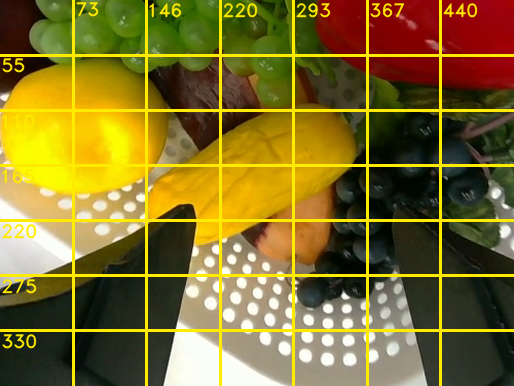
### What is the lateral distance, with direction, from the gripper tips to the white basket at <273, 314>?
left 1.1cm

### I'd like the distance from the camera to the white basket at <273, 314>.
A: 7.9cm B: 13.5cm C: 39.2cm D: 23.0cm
D

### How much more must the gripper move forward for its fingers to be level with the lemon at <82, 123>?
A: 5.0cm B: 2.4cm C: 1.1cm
A

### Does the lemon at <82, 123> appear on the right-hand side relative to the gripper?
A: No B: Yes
A

